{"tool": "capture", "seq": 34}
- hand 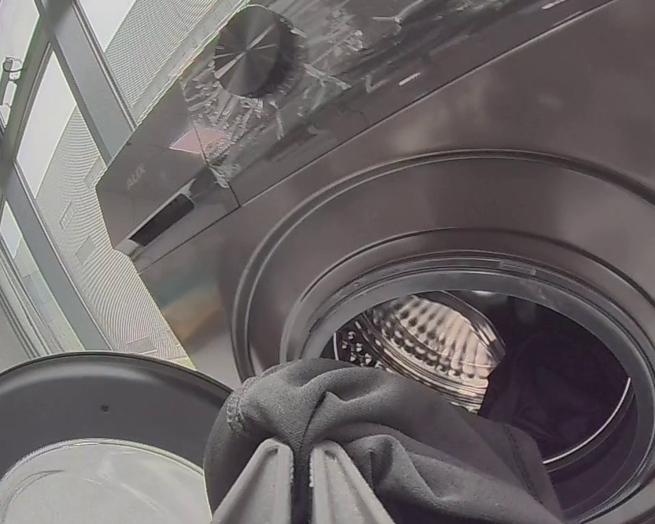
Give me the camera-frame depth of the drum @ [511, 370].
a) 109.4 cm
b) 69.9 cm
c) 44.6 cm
c) 44.6 cm
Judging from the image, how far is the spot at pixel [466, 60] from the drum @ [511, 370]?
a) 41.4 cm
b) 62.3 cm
a) 41.4 cm
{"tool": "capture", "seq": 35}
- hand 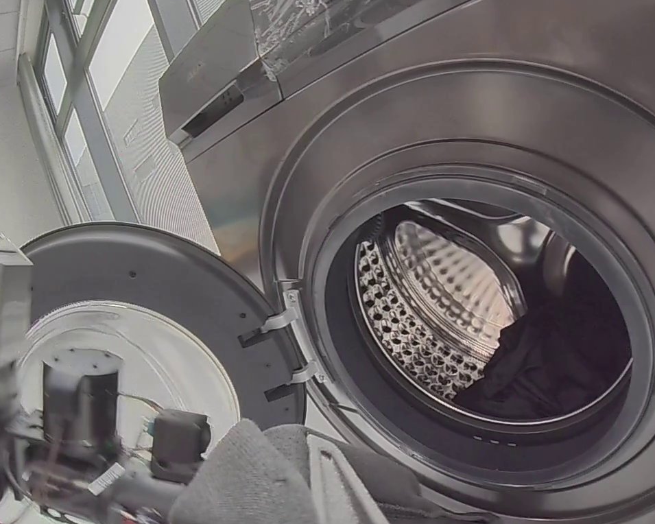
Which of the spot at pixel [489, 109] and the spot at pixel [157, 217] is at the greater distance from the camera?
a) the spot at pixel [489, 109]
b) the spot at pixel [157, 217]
b) the spot at pixel [157, 217]
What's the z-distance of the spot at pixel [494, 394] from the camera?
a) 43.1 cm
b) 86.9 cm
a) 43.1 cm
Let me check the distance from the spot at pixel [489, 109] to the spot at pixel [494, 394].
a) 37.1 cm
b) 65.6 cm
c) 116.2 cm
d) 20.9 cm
a) 37.1 cm
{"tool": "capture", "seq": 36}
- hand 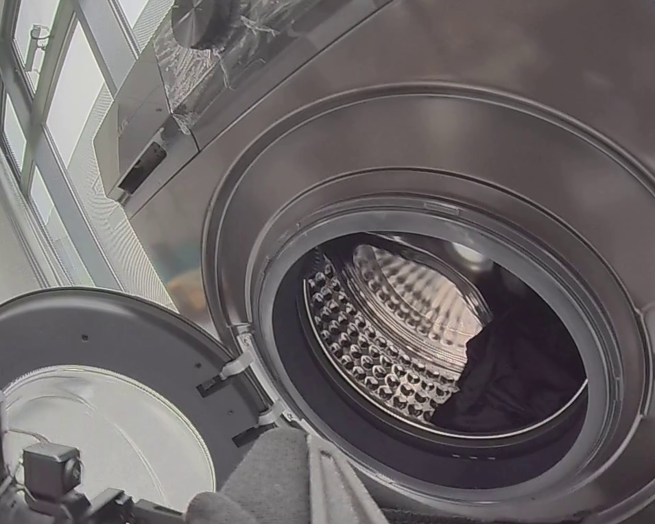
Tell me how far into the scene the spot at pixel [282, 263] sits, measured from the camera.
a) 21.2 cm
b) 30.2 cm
b) 30.2 cm
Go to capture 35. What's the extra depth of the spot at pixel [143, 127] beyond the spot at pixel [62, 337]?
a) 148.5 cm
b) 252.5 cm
a) 148.5 cm
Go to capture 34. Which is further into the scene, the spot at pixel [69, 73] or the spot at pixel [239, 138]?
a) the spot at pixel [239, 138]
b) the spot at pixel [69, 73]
b) the spot at pixel [69, 73]
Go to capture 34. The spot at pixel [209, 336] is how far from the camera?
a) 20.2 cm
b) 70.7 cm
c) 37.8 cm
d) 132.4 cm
c) 37.8 cm
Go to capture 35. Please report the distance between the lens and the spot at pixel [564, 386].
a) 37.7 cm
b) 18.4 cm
a) 37.7 cm
